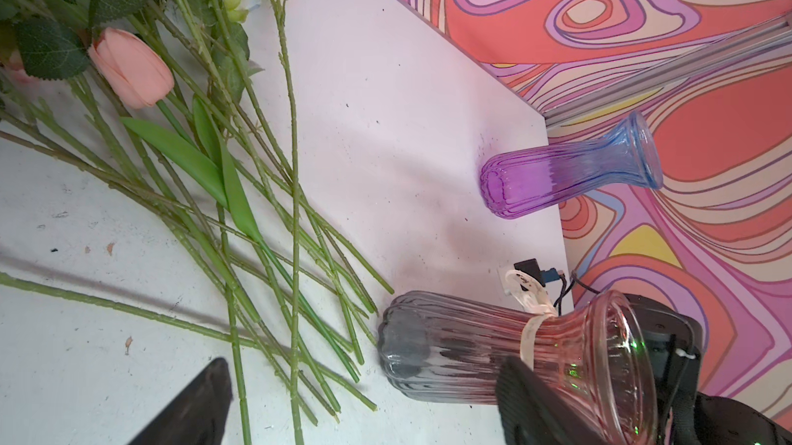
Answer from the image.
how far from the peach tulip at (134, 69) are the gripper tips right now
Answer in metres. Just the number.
0.208
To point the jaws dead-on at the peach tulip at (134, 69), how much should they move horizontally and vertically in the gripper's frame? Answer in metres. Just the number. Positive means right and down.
-0.135, -0.060
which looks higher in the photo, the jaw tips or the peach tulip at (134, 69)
the peach tulip at (134, 69)
